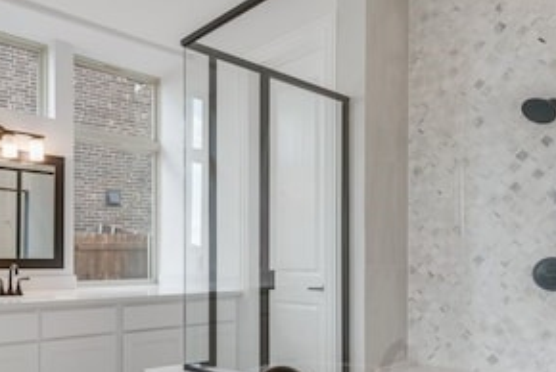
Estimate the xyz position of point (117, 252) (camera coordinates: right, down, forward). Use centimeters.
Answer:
(-124, 51, 370)

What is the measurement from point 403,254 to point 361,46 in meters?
1.06

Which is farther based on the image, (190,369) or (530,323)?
(530,323)

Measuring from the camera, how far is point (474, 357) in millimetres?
2519

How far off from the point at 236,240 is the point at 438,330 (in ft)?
3.62

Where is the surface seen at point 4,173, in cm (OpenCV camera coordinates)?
(-177, -9, 304)

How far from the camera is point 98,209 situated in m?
3.62

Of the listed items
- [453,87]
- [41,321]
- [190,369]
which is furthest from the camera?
[453,87]

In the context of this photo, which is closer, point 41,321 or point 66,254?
point 41,321

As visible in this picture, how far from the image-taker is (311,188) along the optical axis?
2.82 meters

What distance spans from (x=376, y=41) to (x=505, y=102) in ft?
2.17

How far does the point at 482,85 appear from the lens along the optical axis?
275 centimetres

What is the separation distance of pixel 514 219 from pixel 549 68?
0.67 m

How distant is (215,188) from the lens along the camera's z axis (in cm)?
269

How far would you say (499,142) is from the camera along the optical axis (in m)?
2.66

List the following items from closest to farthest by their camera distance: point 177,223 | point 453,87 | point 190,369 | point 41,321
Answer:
1. point 190,369
2. point 41,321
3. point 453,87
4. point 177,223

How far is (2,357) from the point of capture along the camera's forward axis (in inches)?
86.9

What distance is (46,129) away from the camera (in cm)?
331

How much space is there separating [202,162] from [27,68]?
5.11 feet

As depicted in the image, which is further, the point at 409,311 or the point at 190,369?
the point at 409,311

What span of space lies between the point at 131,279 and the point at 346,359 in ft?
6.47

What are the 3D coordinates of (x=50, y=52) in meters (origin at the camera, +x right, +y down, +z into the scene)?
(-1.58, -0.91, 3.44)

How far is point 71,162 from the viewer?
340 cm
